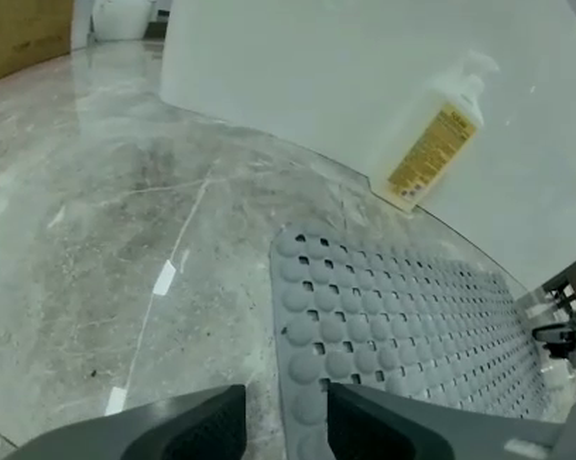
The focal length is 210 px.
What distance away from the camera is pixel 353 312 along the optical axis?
0.575 ft

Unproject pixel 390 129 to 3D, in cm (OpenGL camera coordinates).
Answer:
(18.3, 19.2, -36.9)

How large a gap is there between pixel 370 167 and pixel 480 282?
33.8 cm

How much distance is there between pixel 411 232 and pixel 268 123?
32.6cm

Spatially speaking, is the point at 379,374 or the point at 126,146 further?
the point at 126,146

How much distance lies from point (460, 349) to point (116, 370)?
0.345 m

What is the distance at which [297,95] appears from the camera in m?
0.362

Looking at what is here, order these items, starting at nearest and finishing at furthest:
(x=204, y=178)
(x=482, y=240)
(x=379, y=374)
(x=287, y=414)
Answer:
(x=287, y=414) → (x=379, y=374) → (x=204, y=178) → (x=482, y=240)

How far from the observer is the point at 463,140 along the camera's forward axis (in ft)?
0.948

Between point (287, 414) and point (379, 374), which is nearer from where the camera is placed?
point (287, 414)

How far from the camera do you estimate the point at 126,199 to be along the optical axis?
0.183m

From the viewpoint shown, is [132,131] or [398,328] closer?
[398,328]

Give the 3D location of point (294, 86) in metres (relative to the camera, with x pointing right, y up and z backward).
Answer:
(0.010, 0.250, -0.353)

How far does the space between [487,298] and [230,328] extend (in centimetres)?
48.6

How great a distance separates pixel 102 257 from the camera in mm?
134

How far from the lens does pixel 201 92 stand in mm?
372

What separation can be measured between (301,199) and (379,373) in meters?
0.217

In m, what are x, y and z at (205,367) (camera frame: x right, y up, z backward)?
(-0.052, -0.082, -0.108)

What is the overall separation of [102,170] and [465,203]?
2.163 ft

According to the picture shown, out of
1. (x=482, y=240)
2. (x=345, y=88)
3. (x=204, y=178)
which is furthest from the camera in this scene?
(x=482, y=240)

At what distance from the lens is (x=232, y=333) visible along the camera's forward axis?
130 mm

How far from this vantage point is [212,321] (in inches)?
5.17

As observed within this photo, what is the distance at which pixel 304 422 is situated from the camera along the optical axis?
0.326 feet
